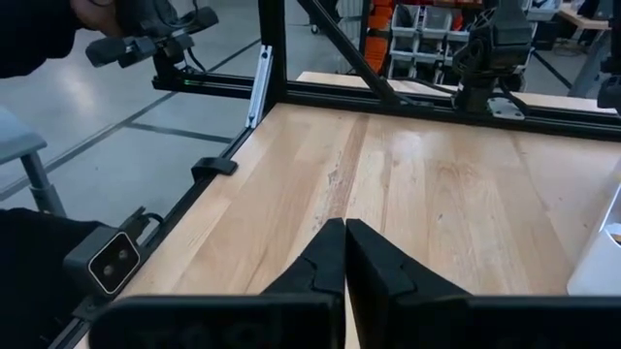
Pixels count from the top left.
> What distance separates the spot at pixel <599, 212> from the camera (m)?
0.377
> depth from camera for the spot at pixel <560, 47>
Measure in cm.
357.4
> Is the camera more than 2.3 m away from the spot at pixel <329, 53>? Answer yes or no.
yes
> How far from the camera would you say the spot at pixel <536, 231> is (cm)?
35.2
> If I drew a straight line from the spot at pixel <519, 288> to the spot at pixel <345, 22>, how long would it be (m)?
2.542
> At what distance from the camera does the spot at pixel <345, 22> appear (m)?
2.468
